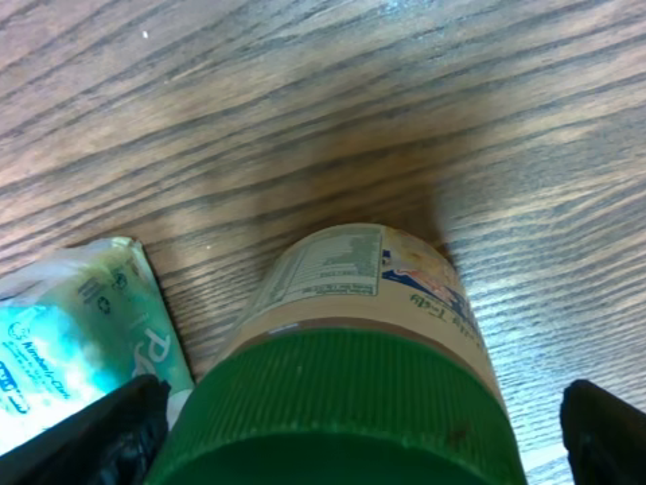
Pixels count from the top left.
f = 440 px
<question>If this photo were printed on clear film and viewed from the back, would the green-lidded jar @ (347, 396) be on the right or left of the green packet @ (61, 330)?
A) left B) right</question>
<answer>A) left</answer>
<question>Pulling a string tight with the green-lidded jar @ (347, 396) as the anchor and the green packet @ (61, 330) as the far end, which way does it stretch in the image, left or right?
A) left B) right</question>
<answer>A) left</answer>
